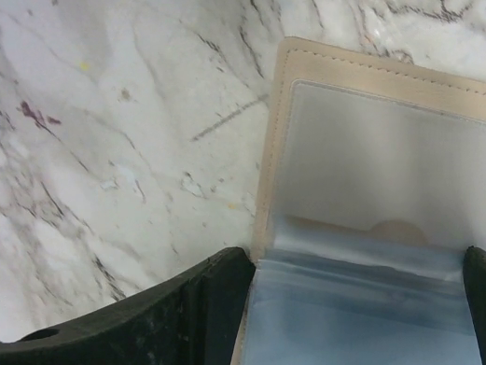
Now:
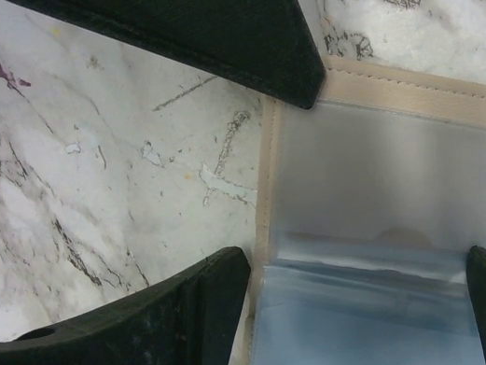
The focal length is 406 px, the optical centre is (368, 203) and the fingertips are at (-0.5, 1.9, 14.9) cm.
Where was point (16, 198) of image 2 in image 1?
[53, 238]
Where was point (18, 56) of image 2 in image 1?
[44, 93]
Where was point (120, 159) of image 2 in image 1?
[160, 192]
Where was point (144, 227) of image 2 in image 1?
[188, 259]
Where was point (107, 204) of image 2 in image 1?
[149, 239]
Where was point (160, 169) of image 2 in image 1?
[202, 200]
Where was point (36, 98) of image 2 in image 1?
[67, 136]
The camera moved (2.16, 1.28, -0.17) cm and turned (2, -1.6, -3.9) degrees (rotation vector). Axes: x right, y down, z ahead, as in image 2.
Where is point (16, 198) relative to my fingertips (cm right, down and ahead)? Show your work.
Same point in image 1: (53, 238)
Lens distortion: small
Corrected for the turn = (53, 238) rotated by (-2, 1.6, 3.9) degrees = (68, 231)
Parallax in x = 68 − 16 = 52 px
Pixels from centre = 68 − 368 = -300 px
Depth = (focal length × move right − pixels from centre × move ahead) ÷ parallax = (406 × 2.16 − (-300) × (-0.17)) ÷ 52 = (876.96 − 51) ÷ 52 = 825.96 ÷ 52 = 15.9 cm
Right of the camera ≈ -14.0 cm
Down from the camera ≈ -0.2 cm
Offset = (right, down, depth) − fingertips = (-14.0, -0.2, 15.9) − (-0.5, 1.9, 14.9) = (-13.5, -2.1, 1.0) cm
Is that point where the fingertips would close? no
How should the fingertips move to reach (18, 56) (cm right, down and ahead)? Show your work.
Same point in image 1: (44, 93)
Lens distortion: small
Corrected for the turn = (44, 93) rotated by (-2, 1.6, 3.9) degrees = (73, 90)
Parallax in x = 73 − 18 = 55 px
Pixels from centre = 73 − 368 = -295 px
Depth = (focal length × move right − pixels from centre × move ahead) ÷ parallax = (406 × 2.16 − (-295) × (-0.17)) ÷ 55 = (876.96 − 50.15) ÷ 55 = 826.81 ÷ 55 = 15.0 cm
Right of the camera ≈ -13.1 cm
Down from the camera ≈ -5.5 cm
Offset = (right, down, depth) − fingertips = (-13.1, -5.5, 15.0) − (-0.5, 1.9, 14.9) = (-12.6, -7.4, 0.1) cm
Is that point where the fingertips would close? no
